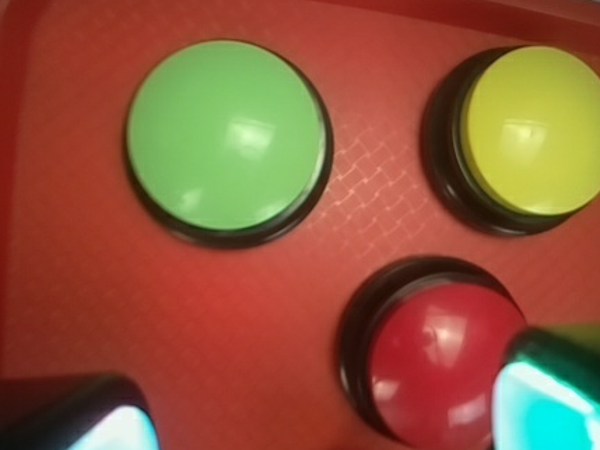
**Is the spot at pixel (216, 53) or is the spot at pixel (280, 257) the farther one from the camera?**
spot at pixel (280, 257)

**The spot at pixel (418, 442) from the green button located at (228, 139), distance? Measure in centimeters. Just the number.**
13.9

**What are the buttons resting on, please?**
A textured red plastic tray

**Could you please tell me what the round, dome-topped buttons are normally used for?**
They are normally pressed by hand to trigger something, such as a sound or a signal.

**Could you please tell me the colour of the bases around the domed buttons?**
Black

